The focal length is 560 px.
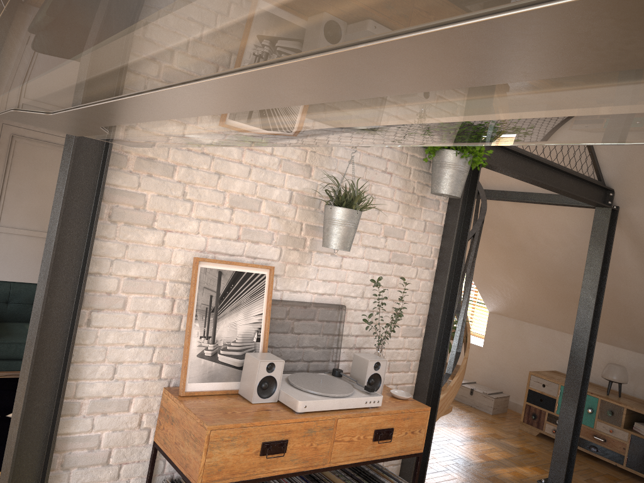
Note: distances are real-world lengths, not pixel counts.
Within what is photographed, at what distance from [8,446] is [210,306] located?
2.96 ft

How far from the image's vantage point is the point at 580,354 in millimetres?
4577

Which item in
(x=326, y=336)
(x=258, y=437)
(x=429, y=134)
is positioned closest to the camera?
(x=429, y=134)

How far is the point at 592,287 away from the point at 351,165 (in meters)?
2.76

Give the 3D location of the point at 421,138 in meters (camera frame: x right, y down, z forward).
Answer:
(0.06, -0.05, 0.35)

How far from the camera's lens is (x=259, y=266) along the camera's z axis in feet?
8.53

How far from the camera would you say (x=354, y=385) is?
2.76 m

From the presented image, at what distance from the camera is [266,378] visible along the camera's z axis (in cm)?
245

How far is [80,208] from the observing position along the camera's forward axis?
6.92 feet

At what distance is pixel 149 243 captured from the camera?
2328mm

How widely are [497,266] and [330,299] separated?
13.1ft

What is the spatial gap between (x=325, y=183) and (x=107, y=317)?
1221mm

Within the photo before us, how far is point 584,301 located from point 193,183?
3604 mm

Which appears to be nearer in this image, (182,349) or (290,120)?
(290,120)

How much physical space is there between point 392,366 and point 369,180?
121 centimetres

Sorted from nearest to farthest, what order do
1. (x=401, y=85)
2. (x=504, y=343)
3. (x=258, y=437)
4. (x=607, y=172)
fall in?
(x=401, y=85)
(x=258, y=437)
(x=607, y=172)
(x=504, y=343)

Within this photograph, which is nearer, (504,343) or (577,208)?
(577,208)

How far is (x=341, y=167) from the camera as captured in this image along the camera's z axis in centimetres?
292

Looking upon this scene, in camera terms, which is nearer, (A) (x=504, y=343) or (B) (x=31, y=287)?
(B) (x=31, y=287)

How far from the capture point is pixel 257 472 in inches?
87.2

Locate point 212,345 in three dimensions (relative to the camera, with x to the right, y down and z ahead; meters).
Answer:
(-0.48, 0.56, 2.44)

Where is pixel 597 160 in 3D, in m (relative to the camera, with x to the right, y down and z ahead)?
(2.21, -0.46, 4.46)

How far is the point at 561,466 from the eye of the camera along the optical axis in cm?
455
